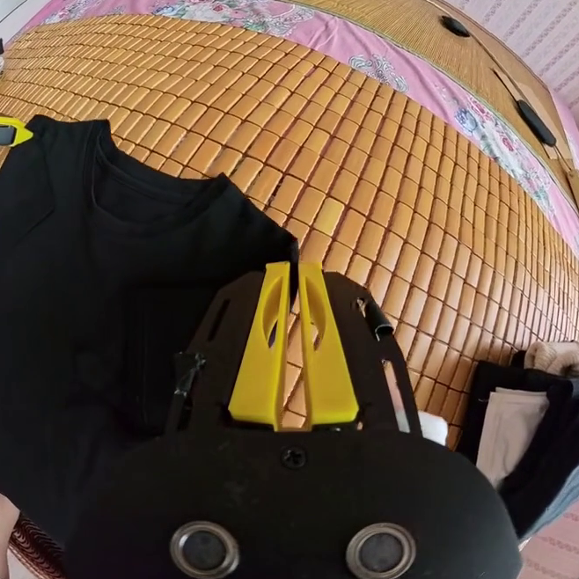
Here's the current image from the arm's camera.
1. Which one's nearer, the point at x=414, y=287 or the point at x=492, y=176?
point at x=414, y=287
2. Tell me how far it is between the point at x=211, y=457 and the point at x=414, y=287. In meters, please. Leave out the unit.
0.23
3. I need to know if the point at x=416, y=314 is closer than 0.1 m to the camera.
no
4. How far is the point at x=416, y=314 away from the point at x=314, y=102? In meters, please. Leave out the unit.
0.26
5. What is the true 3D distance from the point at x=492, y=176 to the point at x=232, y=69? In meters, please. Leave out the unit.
0.40
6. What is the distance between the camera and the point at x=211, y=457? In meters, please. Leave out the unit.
0.05
